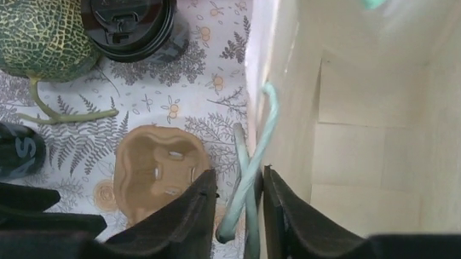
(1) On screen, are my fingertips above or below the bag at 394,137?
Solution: Below.
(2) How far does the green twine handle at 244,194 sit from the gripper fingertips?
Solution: About 2.3 cm.
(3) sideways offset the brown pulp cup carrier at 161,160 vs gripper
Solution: Left 9.4 cm.
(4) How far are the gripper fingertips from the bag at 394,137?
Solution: About 24.4 cm.
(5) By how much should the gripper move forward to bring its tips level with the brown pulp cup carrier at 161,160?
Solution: About 14.7 cm.
